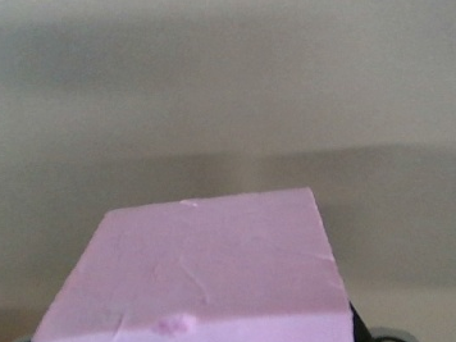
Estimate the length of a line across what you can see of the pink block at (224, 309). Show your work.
Physical size ~ 6.0 cm
Edges: (39, 328), (346, 298)
Size in the image = sqrt((346 - 39)**2 + (328 - 298)**2) = 308 px
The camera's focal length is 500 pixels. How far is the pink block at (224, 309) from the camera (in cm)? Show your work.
Depth = focal length * physical size / size in the image = 500 * 6.0 / 308 = 9.7 cm
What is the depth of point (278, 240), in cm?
11.8
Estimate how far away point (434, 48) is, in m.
0.194
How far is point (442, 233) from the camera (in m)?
0.218
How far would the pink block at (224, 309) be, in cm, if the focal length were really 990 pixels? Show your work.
Depth = focal length * physical size / size in the image = 990 * 6.0 / 308 = 19.3 cm
